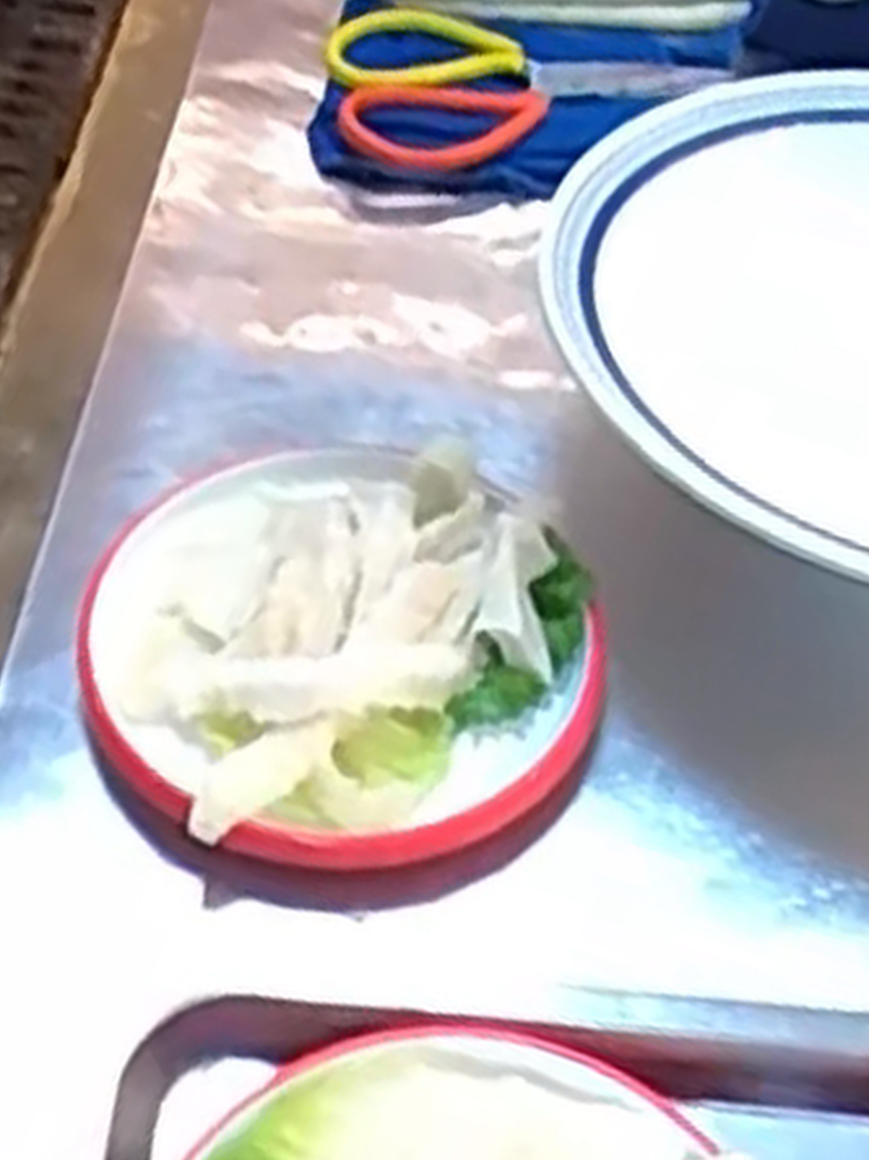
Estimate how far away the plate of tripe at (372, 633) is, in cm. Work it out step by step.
Opposite edges: (74, 659), (606, 659)
True size: about 17.9 cm
Apparent size = 606 - 74 = 532 px
Focal length: about 1760 px
Distance from the camera = focal length * true size / apparent size = 1760 * 17.9 / 532 = 59.2 cm
